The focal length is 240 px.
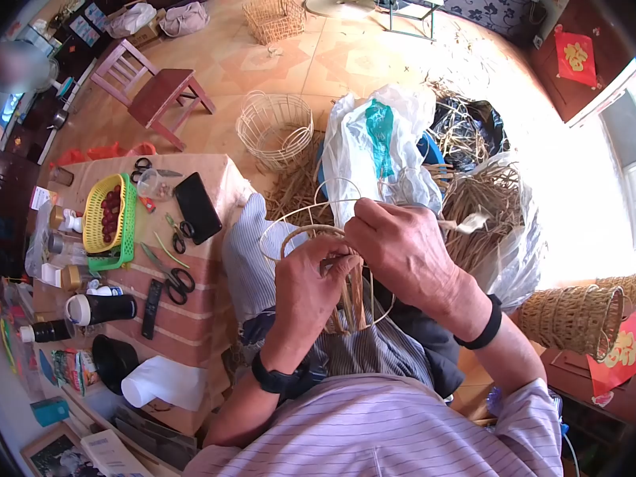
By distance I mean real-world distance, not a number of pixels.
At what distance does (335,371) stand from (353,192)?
470mm

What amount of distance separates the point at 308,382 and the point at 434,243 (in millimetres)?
237

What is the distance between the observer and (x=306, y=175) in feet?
3.059

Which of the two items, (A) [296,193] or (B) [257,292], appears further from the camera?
(A) [296,193]

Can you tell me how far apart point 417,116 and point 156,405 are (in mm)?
1214

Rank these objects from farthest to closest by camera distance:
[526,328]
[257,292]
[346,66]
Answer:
[346,66] > [526,328] > [257,292]

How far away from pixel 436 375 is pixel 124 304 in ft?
2.296

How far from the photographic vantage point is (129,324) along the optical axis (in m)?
0.466

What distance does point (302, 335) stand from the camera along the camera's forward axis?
267 millimetres

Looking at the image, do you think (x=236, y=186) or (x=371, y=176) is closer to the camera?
(x=236, y=186)

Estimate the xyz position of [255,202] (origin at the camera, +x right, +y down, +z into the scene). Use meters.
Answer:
(-0.137, -0.080, 0.522)

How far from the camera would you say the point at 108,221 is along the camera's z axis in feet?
1.628

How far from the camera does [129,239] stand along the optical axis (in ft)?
1.543

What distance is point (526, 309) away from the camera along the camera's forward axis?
0.747 meters

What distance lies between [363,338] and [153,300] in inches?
18.29

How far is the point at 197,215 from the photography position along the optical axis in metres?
0.495

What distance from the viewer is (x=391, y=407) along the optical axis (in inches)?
9.83

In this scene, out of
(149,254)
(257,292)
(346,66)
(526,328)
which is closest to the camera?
(257,292)

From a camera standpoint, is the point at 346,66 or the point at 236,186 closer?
the point at 236,186

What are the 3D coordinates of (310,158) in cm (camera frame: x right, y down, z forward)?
(-2.9, -32.1, 93.9)

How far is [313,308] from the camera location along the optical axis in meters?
0.267

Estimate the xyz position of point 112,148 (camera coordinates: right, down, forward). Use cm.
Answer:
(-93.0, -42.4, 75.8)

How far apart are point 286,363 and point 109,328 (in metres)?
0.582
